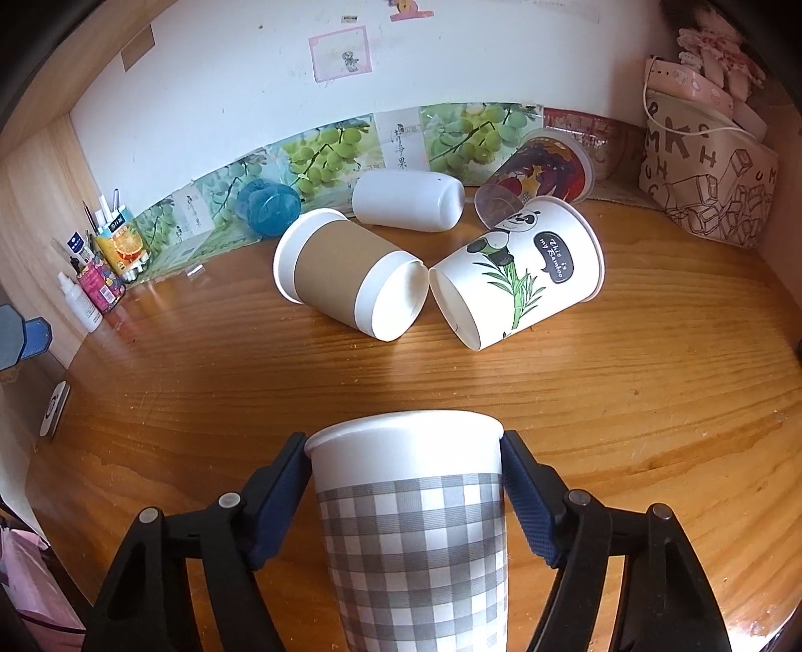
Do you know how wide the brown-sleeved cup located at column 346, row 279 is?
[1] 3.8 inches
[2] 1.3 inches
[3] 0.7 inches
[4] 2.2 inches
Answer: 4
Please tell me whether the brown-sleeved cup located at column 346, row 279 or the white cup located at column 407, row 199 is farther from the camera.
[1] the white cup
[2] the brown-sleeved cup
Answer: 1
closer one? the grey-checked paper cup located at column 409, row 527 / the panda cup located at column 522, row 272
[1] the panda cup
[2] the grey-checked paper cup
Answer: 2
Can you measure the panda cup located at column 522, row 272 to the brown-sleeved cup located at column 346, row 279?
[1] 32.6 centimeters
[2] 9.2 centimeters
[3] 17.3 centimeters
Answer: 2
